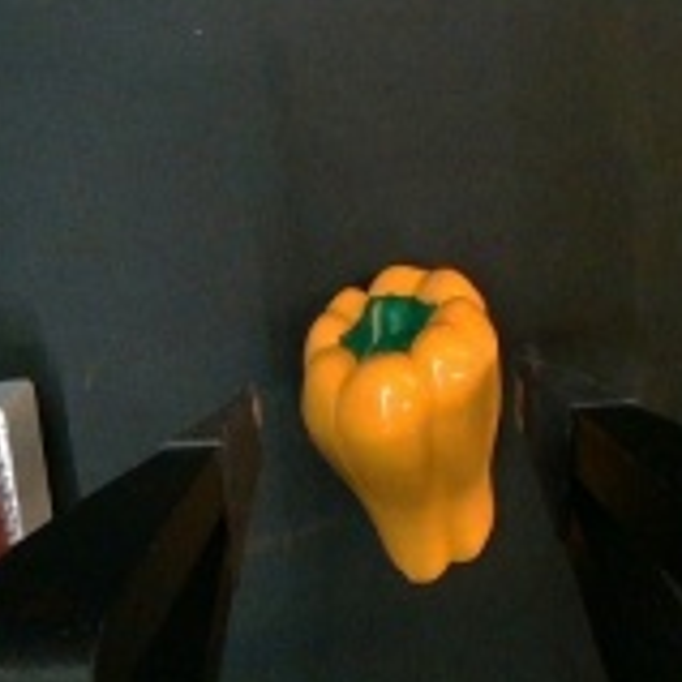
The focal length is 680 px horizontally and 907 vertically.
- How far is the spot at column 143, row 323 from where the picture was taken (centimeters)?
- 18.6 cm
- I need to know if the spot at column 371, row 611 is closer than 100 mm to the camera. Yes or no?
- no
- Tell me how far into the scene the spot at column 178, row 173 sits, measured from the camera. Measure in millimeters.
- 179 mm
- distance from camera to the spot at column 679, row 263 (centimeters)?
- 18.9 cm
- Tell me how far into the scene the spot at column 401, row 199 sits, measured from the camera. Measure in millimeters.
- 183 mm
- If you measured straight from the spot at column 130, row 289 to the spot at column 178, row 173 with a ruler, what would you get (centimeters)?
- 2.7 cm
